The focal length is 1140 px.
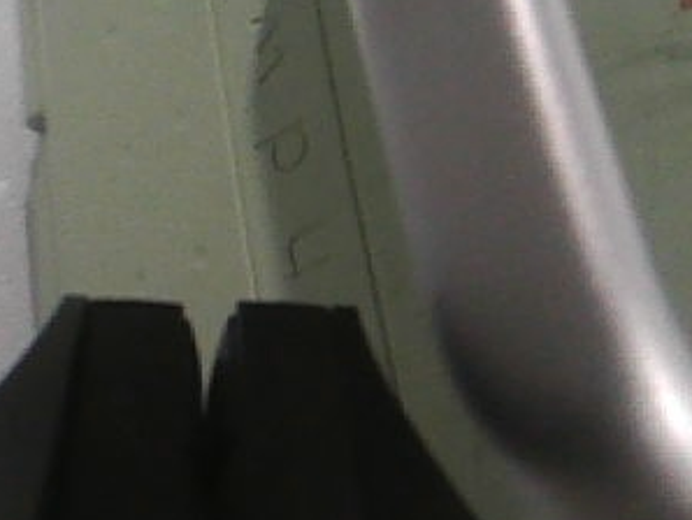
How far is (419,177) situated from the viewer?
0.109 metres

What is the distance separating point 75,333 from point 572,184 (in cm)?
4.6

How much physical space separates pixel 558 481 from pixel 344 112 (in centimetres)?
7.0

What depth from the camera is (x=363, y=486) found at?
89 millimetres

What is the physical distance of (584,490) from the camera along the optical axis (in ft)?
0.327

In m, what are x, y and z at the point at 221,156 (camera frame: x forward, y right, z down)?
(0.180, -0.020, -0.016)

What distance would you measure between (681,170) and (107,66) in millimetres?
119

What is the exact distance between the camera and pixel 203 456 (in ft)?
0.308

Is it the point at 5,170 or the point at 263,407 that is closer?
the point at 263,407

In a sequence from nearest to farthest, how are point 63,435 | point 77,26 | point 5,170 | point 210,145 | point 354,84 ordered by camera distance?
point 63,435 < point 354,84 < point 210,145 < point 77,26 < point 5,170

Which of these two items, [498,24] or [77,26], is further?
[77,26]

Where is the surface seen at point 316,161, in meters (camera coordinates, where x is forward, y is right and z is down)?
(0.161, -0.004, -0.014)

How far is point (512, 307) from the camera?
0.336 feet

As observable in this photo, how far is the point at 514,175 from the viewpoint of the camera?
102mm

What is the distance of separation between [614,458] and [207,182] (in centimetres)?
10.0

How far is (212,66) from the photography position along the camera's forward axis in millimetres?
183

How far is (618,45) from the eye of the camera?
0.429 feet

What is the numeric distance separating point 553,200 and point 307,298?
0.223 ft

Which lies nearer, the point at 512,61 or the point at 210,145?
the point at 512,61

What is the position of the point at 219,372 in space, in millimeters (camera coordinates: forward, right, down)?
(108, -12, 11)

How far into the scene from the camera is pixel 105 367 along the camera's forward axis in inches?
4.04

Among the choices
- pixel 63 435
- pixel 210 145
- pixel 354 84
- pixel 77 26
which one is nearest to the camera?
pixel 63 435

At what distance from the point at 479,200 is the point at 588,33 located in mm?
39
